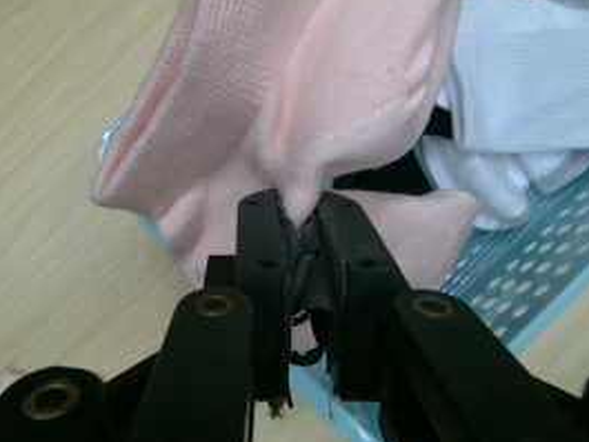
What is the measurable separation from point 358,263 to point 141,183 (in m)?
0.073

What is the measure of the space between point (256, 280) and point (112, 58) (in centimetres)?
29.4

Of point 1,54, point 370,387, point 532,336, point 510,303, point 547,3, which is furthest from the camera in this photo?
point 1,54

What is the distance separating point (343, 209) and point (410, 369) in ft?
0.156

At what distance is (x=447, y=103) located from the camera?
0.966ft

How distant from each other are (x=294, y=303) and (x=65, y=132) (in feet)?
0.926

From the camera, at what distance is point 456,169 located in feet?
0.954

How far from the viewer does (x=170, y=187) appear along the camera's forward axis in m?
0.139

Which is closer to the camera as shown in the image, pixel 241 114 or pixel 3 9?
pixel 241 114

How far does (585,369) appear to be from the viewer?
1.046 feet

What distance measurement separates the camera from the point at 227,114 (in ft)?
0.390

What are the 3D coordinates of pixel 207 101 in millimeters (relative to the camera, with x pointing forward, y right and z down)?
(112, -21, -28)

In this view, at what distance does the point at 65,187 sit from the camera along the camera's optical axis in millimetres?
313

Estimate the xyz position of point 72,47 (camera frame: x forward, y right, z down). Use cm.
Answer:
(32.0, -15.5, -12.1)

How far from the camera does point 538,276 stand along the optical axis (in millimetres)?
261

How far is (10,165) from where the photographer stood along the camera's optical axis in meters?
0.312

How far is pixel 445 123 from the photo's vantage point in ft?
0.963

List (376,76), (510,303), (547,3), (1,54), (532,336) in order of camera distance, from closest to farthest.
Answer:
(376,76) → (532,336) → (510,303) → (547,3) → (1,54)

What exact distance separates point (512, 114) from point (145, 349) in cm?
27.0

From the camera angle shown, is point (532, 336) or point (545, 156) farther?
point (545, 156)

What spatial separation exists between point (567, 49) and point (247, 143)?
0.810 ft

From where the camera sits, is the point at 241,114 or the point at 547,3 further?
the point at 547,3

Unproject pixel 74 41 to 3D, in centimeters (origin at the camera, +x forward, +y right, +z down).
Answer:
(32.0, -15.3, -12.6)
